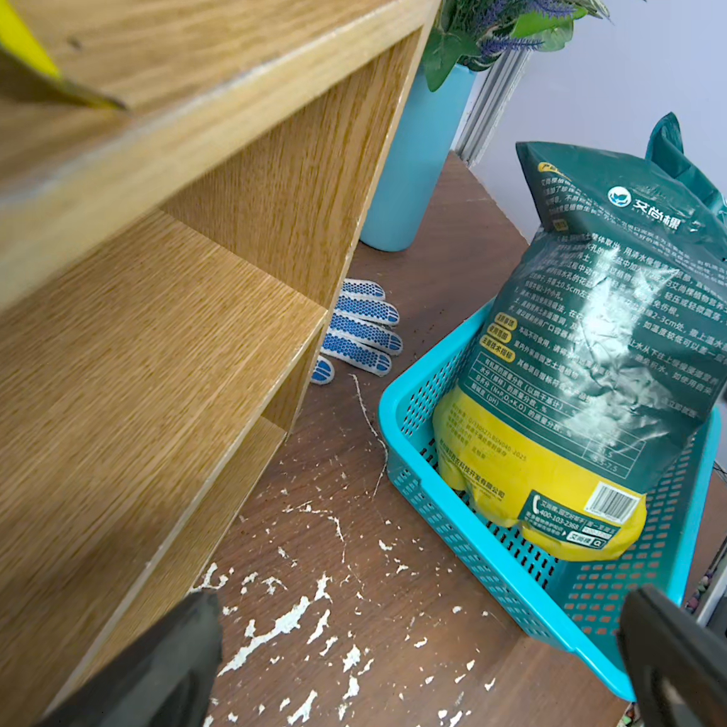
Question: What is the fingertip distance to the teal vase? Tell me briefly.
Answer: The teal vase lies roughly 440mm from the fingertips.

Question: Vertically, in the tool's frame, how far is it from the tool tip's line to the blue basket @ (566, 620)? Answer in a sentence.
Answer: In the gripper's frame, the blue basket sits relative to its pointing line, up or down, at 172mm down.

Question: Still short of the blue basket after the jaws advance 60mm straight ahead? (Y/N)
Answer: Y.

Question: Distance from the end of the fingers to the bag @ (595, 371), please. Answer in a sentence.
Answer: From the end effector fingertips to the bag it is 249mm.

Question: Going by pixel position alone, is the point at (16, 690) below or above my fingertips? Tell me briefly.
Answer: The point at (16, 690) appears below the fingertips in the photo.

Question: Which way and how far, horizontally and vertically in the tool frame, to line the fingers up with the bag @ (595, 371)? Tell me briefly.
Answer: Move 130mm right and 47mm down.

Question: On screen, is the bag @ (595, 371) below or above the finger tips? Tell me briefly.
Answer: In the image, the bag @ (595, 371) is above the finger tips.

